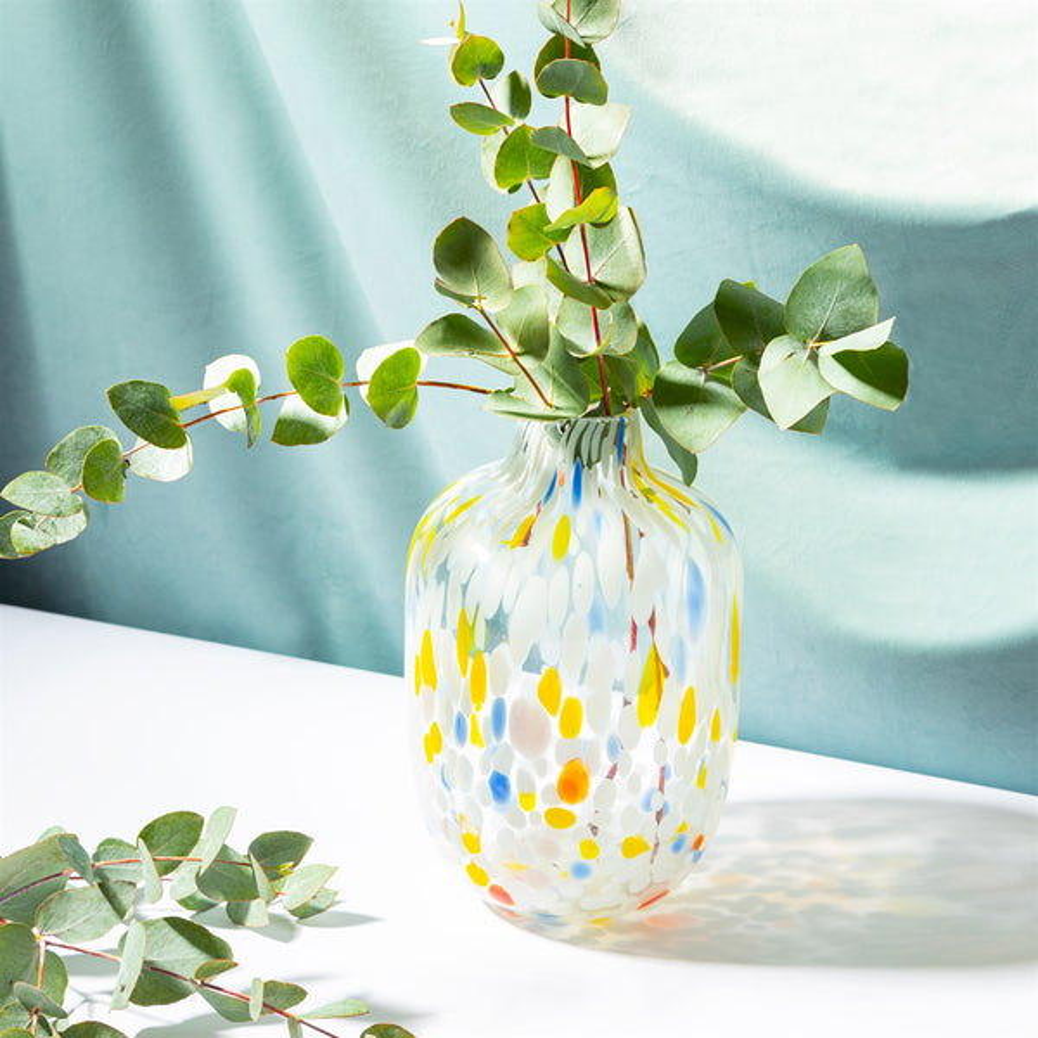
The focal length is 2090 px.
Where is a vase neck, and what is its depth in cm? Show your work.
Position in the image: (578, 445)
Edges: (512, 450), (640, 440)
Apparent size = √((640 − 512)² + (450 − 440)²) = 128 px
True size ≈ 5.6 cm
Depth = focal length × true size ÷ apparent size = 2090 × 5.6 ÷ 128 = 91.4 cm
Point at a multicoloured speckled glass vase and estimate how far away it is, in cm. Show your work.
Position in the image: (573, 672)
Edges: (573, 422), (573, 917)
Apparent size = 917 − 422 = 495 px
True size ≈ 21.4 cm
Depth = focal length × true size ÷ apparent size = 2090 × 21.4 ÷ 495 = 90.4 cm
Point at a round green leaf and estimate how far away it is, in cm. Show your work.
Position in the image: (832, 298)
Edges: (794, 336), (867, 263)
Apparent size = √((867 − 794)² + (336 − 263)²) = 103 px
True size ≈ 3.9 cm
Depth = focal length × true size ÷ apparent size = 2090 × 3.9 ÷ 103 = 79.1 cm
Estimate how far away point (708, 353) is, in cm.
86.1
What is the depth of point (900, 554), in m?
1.120
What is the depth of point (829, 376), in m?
0.794
